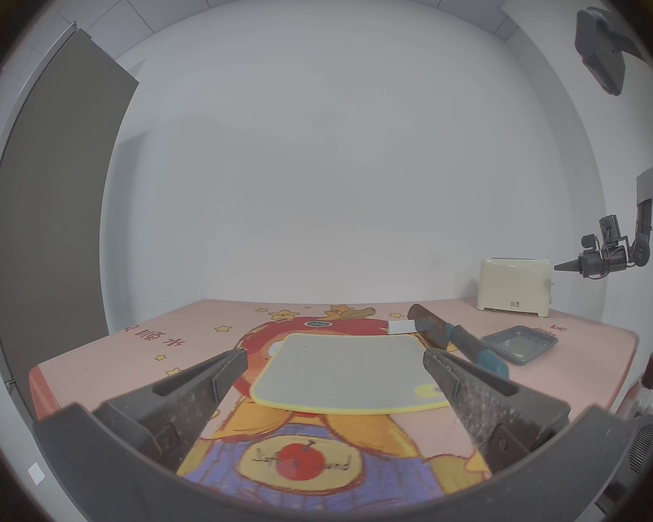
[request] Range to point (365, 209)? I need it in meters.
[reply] 0.613 m
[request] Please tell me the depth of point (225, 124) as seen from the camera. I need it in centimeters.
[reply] 59.8 cm
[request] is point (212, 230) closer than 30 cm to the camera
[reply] no
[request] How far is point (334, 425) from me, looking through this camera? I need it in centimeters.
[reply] 15.1 cm
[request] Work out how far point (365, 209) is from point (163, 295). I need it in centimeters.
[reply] 85.7 cm
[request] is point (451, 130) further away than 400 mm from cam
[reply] yes
